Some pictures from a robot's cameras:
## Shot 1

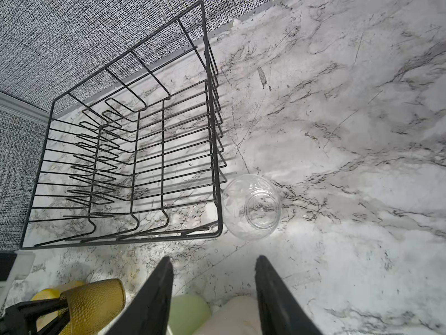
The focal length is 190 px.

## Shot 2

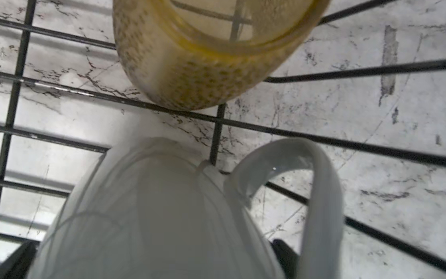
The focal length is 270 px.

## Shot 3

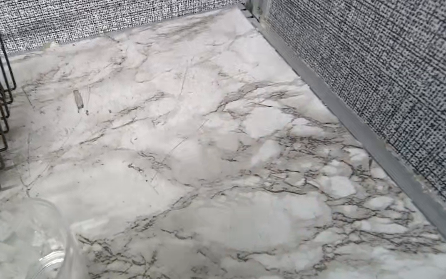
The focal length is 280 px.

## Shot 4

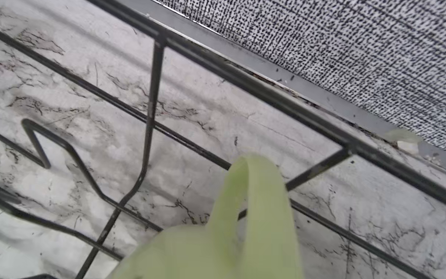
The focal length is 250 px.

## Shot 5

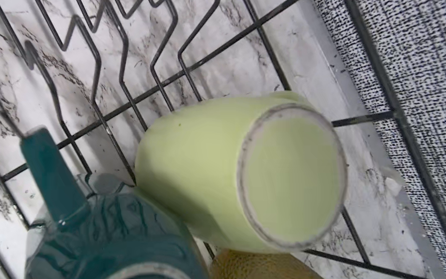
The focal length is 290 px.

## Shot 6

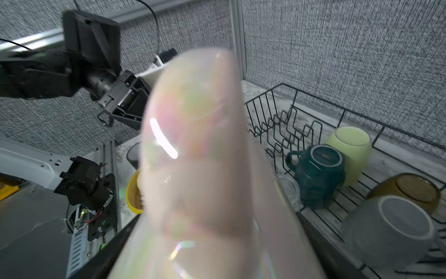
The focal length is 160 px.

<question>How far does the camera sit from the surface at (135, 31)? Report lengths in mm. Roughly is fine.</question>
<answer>588</answer>
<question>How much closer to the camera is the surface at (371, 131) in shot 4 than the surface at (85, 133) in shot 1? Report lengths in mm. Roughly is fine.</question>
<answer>268</answer>
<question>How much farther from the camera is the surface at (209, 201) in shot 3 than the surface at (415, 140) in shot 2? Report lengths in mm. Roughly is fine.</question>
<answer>64</answer>
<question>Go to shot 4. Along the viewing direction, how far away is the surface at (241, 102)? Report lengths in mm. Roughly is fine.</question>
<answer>235</answer>
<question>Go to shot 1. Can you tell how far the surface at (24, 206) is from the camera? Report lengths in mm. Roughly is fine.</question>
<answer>643</answer>
